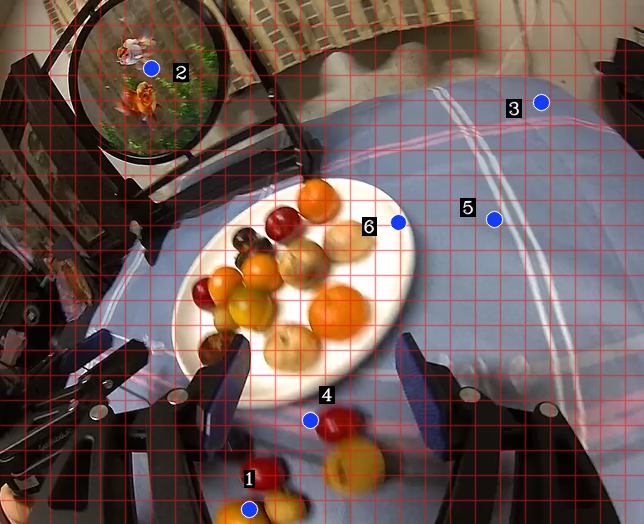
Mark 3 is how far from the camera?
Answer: Approximately 275 millimetres
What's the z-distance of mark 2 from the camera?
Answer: Approximately 280 millimetres
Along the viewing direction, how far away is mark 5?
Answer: Approximately 216 millimetres
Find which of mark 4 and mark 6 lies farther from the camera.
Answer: Mark 6
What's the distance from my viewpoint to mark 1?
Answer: Approximately 135 millimetres
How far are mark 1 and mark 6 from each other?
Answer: Approximately 248 millimetres
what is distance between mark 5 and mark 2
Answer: Approximately 457 millimetres
